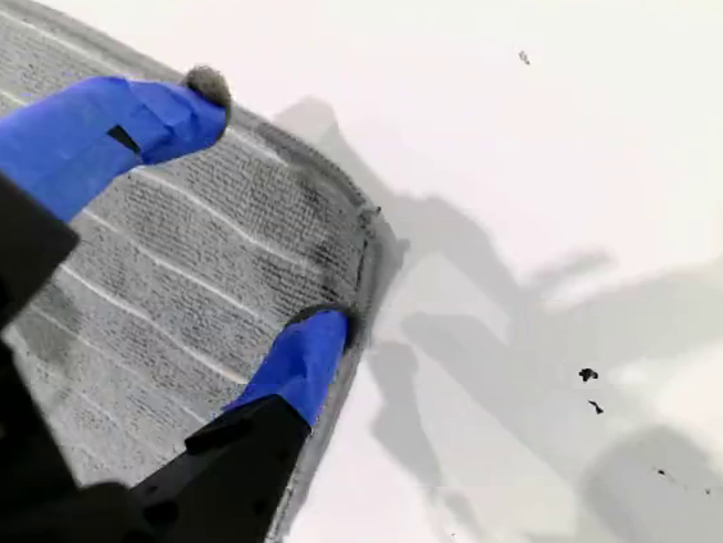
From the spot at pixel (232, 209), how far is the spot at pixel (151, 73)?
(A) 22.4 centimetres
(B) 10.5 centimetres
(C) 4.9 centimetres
(C)
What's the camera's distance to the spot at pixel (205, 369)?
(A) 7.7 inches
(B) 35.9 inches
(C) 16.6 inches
(A)
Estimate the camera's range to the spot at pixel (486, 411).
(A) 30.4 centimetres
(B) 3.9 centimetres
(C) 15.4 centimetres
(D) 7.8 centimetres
(C)
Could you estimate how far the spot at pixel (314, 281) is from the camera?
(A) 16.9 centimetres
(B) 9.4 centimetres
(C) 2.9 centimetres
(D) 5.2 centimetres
(A)
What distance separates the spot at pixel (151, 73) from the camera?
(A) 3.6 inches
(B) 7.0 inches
(B)
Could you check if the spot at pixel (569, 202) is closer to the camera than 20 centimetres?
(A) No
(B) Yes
(B)
